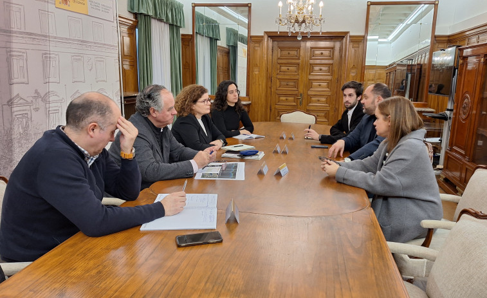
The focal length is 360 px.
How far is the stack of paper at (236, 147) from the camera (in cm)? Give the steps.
Edges: (221, 148), (254, 146)
Actual size ≈ 27.9 cm
Apparent size = √((254 - 221)² + (148 - 146)²) = 33 px
Distance = focal length · actual size / apparent size = 360 · 27.9 / 33 = 304.4 cm
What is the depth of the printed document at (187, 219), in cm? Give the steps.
Edges: (141, 226), (216, 224)
Actual size ≈ 30.1 cm
Apparent size = √((216 - 141)² + (226 - 224)²) = 75 px
Distance = focal length · actual size / apparent size = 360 · 30.1 / 75 = 144.5 cm
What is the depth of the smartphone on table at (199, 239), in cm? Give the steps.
Edges: (175, 242), (222, 236)
Actual size ≈ 16.4 cm
Apparent size = √((222 - 175)² + (242 - 236)²) = 47 px
Distance = focal length · actual size / apparent size = 360 · 16.4 / 47 = 125.6 cm
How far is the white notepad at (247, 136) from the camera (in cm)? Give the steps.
Edges: (233, 137), (264, 136)
Actual size ≈ 32.9 cm
Apparent size = √((264 - 233)² + (137 - 136)²) = 31 px
Distance = focal length · actual size / apparent size = 360 · 32.9 / 31 = 382.1 cm
